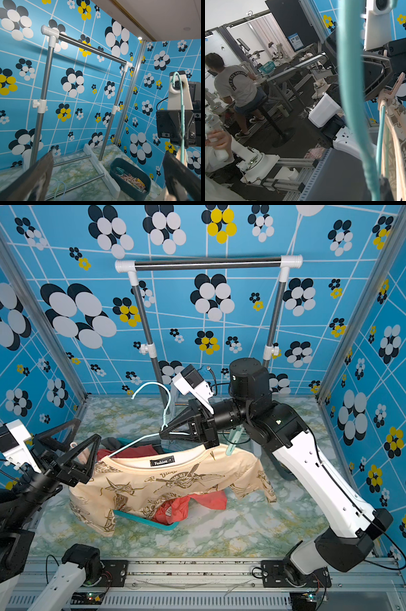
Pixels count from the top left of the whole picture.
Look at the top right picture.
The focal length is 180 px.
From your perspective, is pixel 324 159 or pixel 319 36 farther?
pixel 324 159

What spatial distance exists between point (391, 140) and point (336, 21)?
612 millimetres

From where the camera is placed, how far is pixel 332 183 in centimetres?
73.5

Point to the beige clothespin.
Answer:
(393,87)

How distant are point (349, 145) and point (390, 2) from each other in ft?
1.297

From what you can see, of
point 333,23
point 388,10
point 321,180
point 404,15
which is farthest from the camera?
point 321,180

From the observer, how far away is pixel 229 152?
96.9 centimetres

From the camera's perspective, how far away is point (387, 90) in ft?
0.731

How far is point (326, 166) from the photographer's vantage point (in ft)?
2.727

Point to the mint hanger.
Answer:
(350, 44)

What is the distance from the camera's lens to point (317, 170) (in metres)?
0.841

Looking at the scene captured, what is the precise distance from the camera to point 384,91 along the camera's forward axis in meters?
0.221

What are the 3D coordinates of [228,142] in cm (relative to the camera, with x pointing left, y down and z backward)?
(31.3, 17.1, -96.2)

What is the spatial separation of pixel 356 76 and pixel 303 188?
840mm

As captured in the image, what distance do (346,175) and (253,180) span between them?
0.485 metres

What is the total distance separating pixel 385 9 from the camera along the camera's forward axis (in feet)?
0.734

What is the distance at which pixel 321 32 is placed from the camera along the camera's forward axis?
0.702m

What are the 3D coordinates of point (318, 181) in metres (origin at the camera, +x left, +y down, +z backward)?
(-0.062, 0.321, -0.794)

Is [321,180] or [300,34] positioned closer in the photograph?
[321,180]
